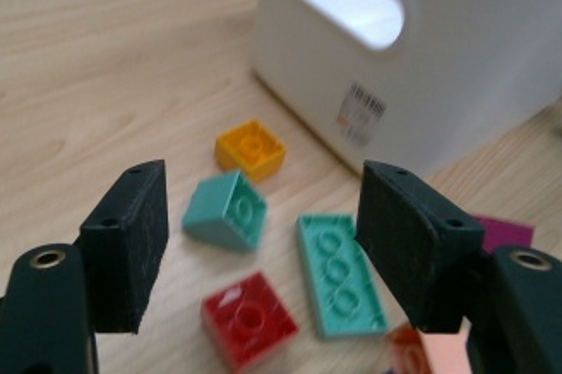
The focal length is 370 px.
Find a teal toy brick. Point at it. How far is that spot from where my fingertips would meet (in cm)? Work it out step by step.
Where the fingertips would meet: at (259, 193), depth: about 11.4 cm
Teal toy brick: at (346, 306), depth: about 18.2 cm
Ahead = object depth - fingertip depth = 18.2 - 11.4 = 6.8 cm
Right of the fingertips: about 4.9 cm
Down from the fingertips: about 6.0 cm
Total distance = sqrt(ahead^2 + right^2 + down^2) = sqrt(6.8^2 + 4.9^2 + 6.0^2) = 10.3 cm
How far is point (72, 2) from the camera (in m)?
0.348
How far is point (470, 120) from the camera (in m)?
0.191
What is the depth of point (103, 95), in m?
0.271
